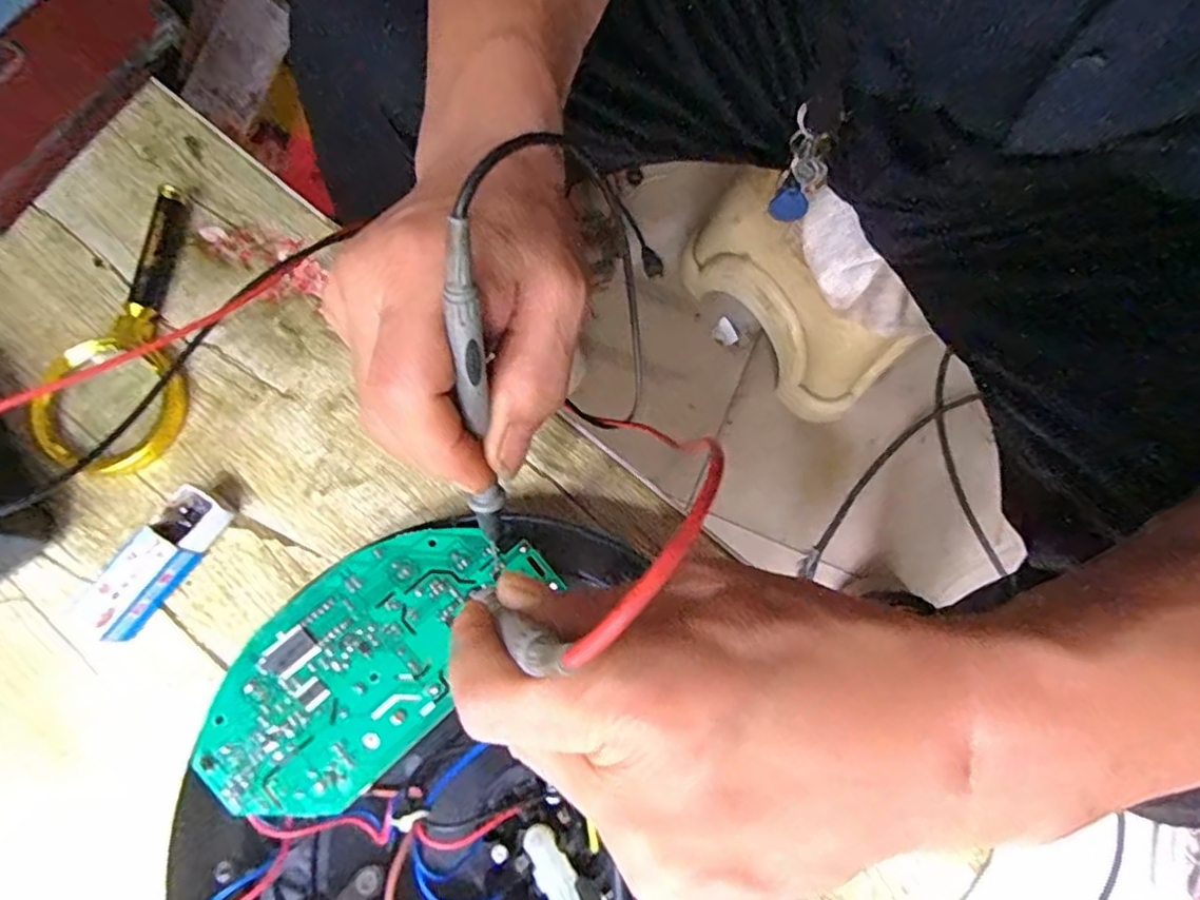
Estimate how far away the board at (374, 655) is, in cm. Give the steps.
Endpoints: (233, 816), (526, 542)
True size ≈ 15.9 cm
Size in pixels = √((526 - 233)² + (816 - 542)²) = 401 px
Focal length ≈ 650 px
Distance from the camera = focal length · true size / size in pixels = 650 · 15.9 / 401 = 25.8 cm
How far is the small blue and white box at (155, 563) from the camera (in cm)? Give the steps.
Endpoints: (211, 496), (92, 632)
True size ≈ 8.3 cm
Size in pixels = √((211 - 92)² + (632 - 496)²) = 181 px
Distance from the camera = focal length · true size / size in pixels = 650 · 8.3 / 181 = 29.8 cm
